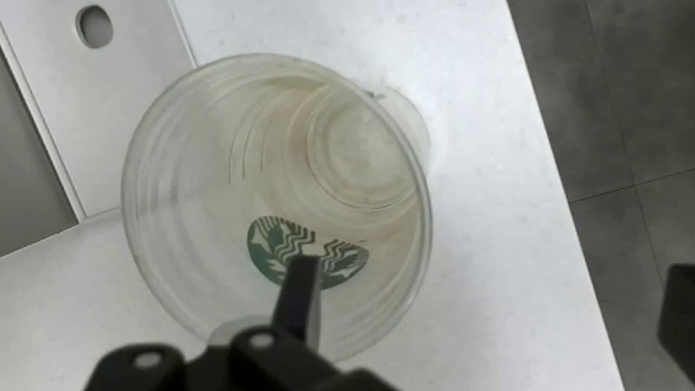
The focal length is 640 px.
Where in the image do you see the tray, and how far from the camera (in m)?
(74,86), 0.331 m

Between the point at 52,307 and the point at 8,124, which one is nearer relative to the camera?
the point at 8,124

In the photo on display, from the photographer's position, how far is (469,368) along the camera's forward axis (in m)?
0.34

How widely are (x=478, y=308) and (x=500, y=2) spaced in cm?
15.0

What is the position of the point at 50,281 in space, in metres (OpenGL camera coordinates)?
(-0.178, -0.052, -0.392)

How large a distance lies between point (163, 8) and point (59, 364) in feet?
0.78

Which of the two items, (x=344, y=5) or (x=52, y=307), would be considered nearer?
(x=344, y=5)

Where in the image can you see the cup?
(275, 184)

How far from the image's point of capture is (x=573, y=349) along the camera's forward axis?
0.32 meters

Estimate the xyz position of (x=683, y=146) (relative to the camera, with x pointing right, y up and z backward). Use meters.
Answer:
(0.578, 0.084, -1.083)

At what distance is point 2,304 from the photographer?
1.335 feet

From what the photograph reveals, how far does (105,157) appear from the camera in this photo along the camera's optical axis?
33.7 cm

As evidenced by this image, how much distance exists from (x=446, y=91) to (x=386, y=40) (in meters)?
0.04

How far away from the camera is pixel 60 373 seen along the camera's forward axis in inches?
16.11

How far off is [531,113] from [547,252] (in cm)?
6.9

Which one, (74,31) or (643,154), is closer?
(74,31)

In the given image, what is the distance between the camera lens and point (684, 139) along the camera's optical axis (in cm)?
108.0

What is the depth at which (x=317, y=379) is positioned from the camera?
101mm

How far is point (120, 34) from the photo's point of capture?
0.32 meters
